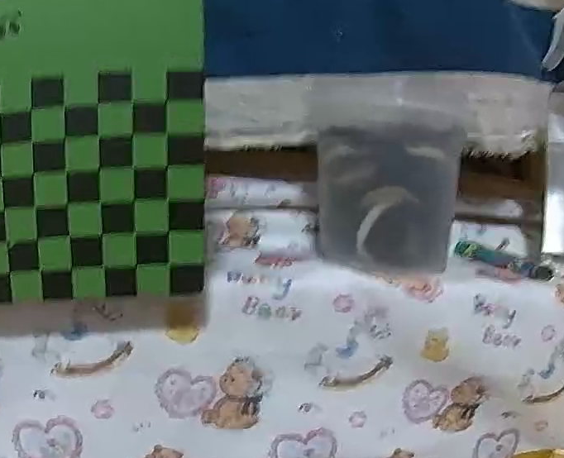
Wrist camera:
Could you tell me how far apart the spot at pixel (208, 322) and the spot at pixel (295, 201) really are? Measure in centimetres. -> 14.3cm.
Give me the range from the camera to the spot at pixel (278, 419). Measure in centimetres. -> 24.0cm.
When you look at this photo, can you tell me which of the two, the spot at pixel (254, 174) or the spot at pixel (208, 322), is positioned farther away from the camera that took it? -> The spot at pixel (254, 174).
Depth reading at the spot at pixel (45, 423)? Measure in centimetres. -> 21.0cm.
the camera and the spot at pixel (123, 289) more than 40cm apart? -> No.
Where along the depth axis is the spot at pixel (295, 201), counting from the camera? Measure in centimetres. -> 34.9cm.
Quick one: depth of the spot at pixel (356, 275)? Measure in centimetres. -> 24.9cm.
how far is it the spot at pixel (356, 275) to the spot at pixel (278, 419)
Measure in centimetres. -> 8.2cm.
